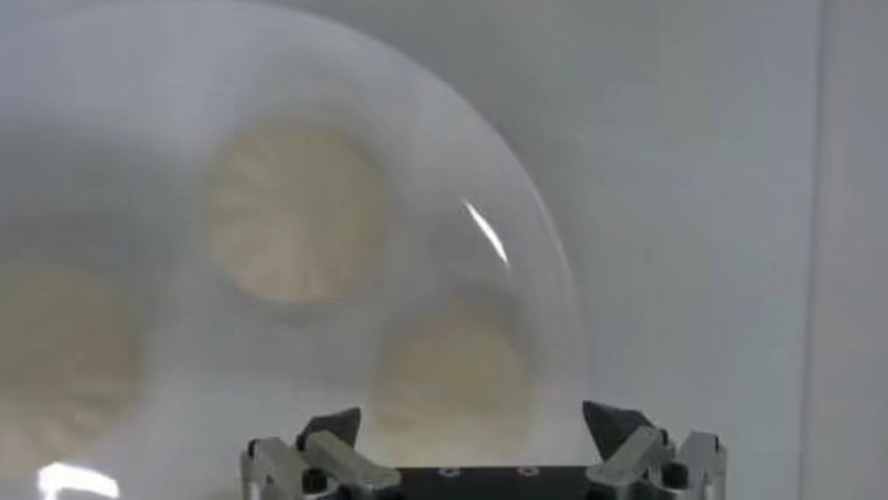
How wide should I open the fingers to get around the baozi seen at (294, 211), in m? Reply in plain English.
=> A gripper closing on the baozi seen at (294, 211) needs an opening of about 0.081 metres.
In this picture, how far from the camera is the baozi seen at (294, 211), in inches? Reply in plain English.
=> The distance from the camera to the baozi seen at (294, 211) is 9.9 inches.
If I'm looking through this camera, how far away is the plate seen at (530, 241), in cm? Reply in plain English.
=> The distance between the lens and the plate seen at (530, 241) is 27.6 centimetres.
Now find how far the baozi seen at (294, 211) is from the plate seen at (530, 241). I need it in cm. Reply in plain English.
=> In the real scene, the plate seen at (530, 241) and the baozi seen at (294, 211) are separated by 11.5 centimetres, point to point.
